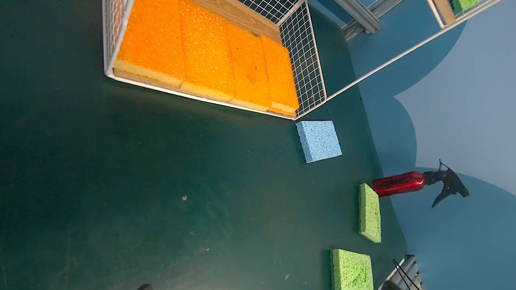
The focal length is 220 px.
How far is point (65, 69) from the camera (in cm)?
21.2
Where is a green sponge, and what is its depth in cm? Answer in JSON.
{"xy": [352, 276], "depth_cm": 40.9}
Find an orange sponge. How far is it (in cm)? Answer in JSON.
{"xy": [150, 53], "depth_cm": 23.6}
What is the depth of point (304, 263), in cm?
36.3
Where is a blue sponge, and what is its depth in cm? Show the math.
Pixel: (316, 132)
Edges: (314, 121), (324, 158)
Apparent size = √((324 − 314)² + (158 − 121)²) = 38 px
Actual size ≈ 7.4 cm
Depth = focal length × actual size / apparent size = 220 × 7.4 / 38 = 42.8 cm
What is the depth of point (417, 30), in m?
0.652
